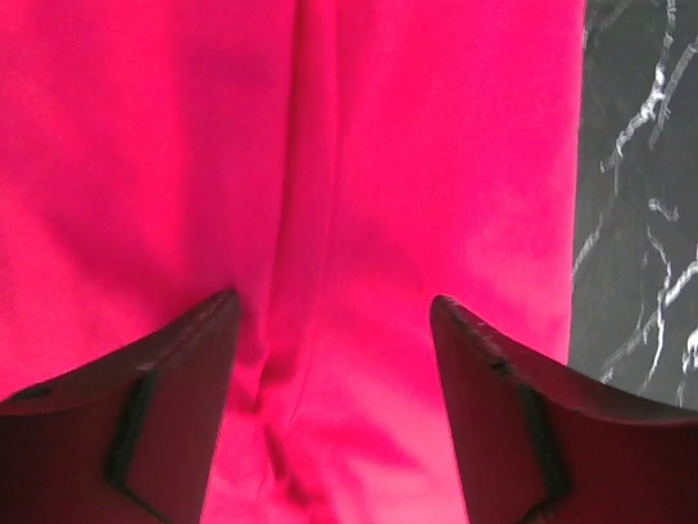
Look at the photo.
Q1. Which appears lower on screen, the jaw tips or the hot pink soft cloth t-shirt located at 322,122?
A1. The jaw tips

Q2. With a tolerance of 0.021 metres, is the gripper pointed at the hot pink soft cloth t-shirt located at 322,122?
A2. No

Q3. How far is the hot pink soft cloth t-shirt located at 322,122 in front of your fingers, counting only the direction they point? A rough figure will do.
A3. 3 centimetres

